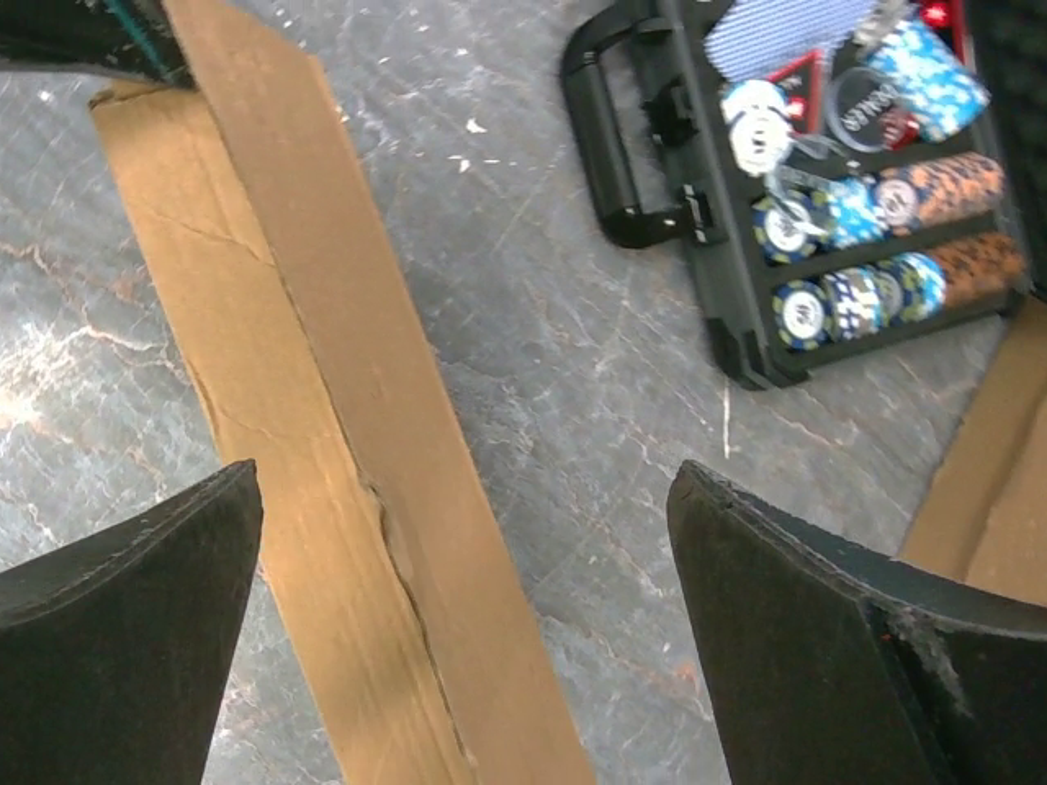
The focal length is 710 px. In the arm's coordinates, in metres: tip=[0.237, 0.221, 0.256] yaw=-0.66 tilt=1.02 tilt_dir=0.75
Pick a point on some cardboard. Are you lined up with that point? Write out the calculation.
Cardboard: at (409, 620)
Spot straight below the gripper: (429, 474)
Offset right in the image ≈ -0.006 m
Offset up in the image ≈ -0.035 m
Image right, in the arm's axes = (cos(yaw), sin(yaw)) = (cos(-0.66), sin(-0.66)) = (0.790, -0.613)
Image up, in the arm's axes = (-sin(yaw), cos(yaw)) = (0.613, 0.790)
Move = offset right × image right + offset up × image up = -0.006 × (0.790, -0.613) + (-0.035) × (0.613, 0.790) = (-0.026, -0.024) m
Goal = tip + move = (0.237, 0.221) + (-0.026, -0.024) = (0.211, 0.197) m
Distance to move = √((-0.026)² + (-0.024)²) = 0.035 m
Lined up (within 0.02 m)? 0.035 ≥ 0.02, so no
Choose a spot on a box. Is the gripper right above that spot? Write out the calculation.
Box: at (1039, 527)
Spot straight below the gripper: (429, 474)
Offset right in the image ≈ 0.374 m
Offset up in the image ≈ -0.029 m
Image right, in the arm's axes = (cos(yaw), sin(yaw)) = (cos(-0.66), sin(-0.66)) = (0.790, -0.613)
Image up, in the arm's axes = (-sin(yaw), cos(yaw)) = (0.613, 0.790)
Move = offset right × image right + offset up × image up = 0.374 × (0.790, -0.613) + (-0.029) × (0.613, 0.790) = (0.278, -0.252) m
Goal = tip + move = (0.237, 0.221) + (0.278, -0.252) = (0.515, -0.031) m
Distance to move = √(0.278² + (-0.252)²) = 0.375 m
Lined up (within 0.02 m)? 0.375 ≥ 0.02, so no
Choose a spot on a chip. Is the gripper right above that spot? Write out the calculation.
Chip: at (799, 298)
Spot straight below the gripper: (429, 474)
Offset right in the image ≈ 0.247 m
Offset up in the image ≈ 0.101 m
Image right, in the arm's axes = (cos(yaw), sin(yaw)) = (cos(-0.66), sin(-0.66)) = (0.790, -0.613)
Image up, in the arm's axes = (-sin(yaw), cos(yaw)) = (0.613, 0.790)
Move = offset right × image right + offset up × image up = 0.247 × (0.790, -0.613) + 0.101 × (0.613, 0.790) = (0.257, -0.072) m
Goal = tip + move = (0.237, 0.221) + (0.257, -0.072) = (0.494, 0.149) m
Distance to move = √(0.257² + (-0.072)²) = 0.267 m
Lined up (within 0.02 m)? 0.267 ≥ 0.02, so no
